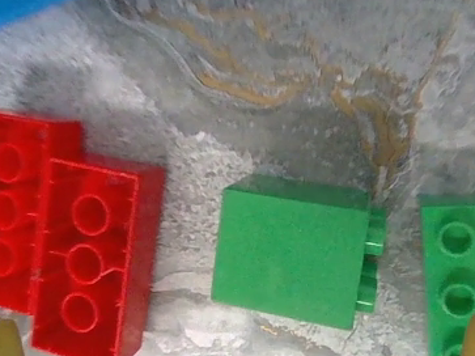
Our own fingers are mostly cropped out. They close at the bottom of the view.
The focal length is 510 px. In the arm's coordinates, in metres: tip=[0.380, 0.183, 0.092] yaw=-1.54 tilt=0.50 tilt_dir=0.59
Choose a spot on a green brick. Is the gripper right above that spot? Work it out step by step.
Green brick: pixel (292, 250)
Where the gripper would land: (287, 280)
Offset right in the picture ≈ 0.001 m
Offset up in the picture ≈ 0.008 m
Picture right, in the arm's axes = (cos(yaw), sin(yaw)) = (cos(-1.54), sin(-1.54)) = (0.031, -1.000)
Picture up, in the arm's axes = (-sin(yaw), cos(yaw)) = (1.000, 0.031)
Move = offset right × picture right + offset up × picture up = 0.001 × (0.031, -1.000) + 0.008 × (1.000, 0.031) = (0.008, -0.001) m
Target = tip + move = (0.380, 0.183) + (0.008, -0.001) = (0.388, 0.182) m
Distance to move = √(0.008² + (-0.001)²) = 0.008 m
Lined up (within 0.02 m)? 0.008 < 0.02, so yes
